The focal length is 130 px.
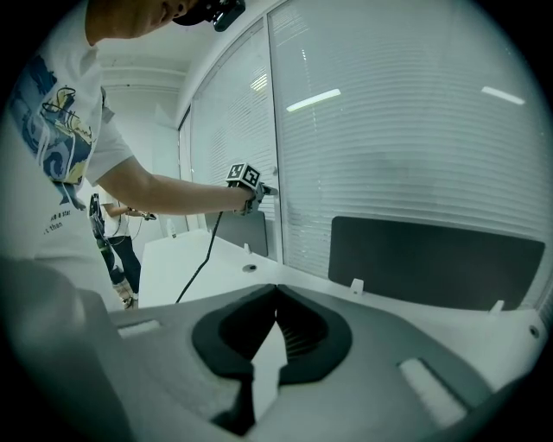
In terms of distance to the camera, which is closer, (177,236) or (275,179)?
(275,179)

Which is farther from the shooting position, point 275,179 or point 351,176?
point 275,179

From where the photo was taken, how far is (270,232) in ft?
1.976

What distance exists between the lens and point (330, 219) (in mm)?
417

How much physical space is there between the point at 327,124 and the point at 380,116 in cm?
16.7

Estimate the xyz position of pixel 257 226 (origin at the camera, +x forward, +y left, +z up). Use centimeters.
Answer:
(61.8, 9.4, -3.0)

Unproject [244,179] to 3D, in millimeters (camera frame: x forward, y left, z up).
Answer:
(356, 93, 115)

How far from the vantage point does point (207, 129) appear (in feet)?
2.794

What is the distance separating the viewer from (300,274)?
0.510m

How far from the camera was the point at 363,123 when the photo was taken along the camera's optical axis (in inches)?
11.27

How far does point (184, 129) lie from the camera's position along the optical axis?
135.4cm

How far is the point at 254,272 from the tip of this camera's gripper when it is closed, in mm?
474

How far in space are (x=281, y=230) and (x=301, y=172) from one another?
253 mm

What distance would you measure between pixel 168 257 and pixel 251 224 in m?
0.600

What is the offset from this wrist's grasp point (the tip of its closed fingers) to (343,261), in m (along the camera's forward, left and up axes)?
(0.270, -0.215, -0.076)

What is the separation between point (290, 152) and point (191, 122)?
1502mm

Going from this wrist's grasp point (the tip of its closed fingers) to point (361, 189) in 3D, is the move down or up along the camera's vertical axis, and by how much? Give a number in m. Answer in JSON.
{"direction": "up", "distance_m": 0.144}

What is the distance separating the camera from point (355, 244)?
34.5cm

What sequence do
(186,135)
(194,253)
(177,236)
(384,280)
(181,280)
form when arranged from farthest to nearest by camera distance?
1. (186,135)
2. (177,236)
3. (194,253)
4. (181,280)
5. (384,280)

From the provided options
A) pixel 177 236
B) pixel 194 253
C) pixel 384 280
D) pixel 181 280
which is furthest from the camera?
pixel 177 236

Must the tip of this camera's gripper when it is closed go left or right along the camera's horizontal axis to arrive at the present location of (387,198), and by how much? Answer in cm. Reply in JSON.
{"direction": "right", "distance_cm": 30.9}

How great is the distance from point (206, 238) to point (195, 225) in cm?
69.1

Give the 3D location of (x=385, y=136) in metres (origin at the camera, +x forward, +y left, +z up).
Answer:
(0.258, -0.295, 0.228)

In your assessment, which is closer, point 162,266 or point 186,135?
point 162,266

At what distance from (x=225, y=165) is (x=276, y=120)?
0.441 m

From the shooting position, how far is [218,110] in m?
0.719

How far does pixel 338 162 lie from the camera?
36.6 centimetres
